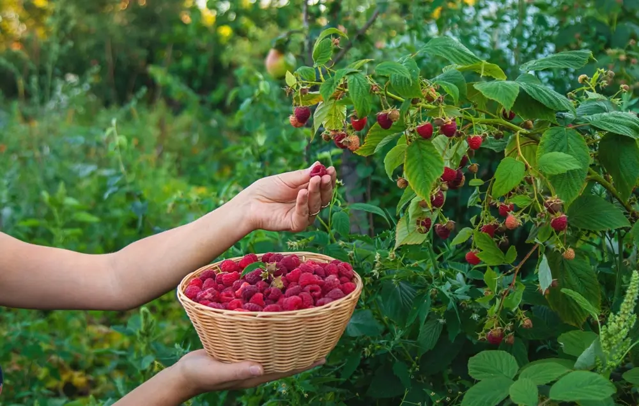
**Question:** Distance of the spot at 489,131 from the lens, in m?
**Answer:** 1.321 m

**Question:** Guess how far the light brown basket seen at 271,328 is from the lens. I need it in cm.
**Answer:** 125.2 cm

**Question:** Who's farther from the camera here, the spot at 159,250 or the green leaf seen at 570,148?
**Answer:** The spot at 159,250

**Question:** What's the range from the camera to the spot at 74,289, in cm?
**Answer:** 155.4 cm

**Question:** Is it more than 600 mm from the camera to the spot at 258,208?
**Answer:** Yes

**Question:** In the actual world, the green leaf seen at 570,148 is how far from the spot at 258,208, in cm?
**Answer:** 43.7 cm

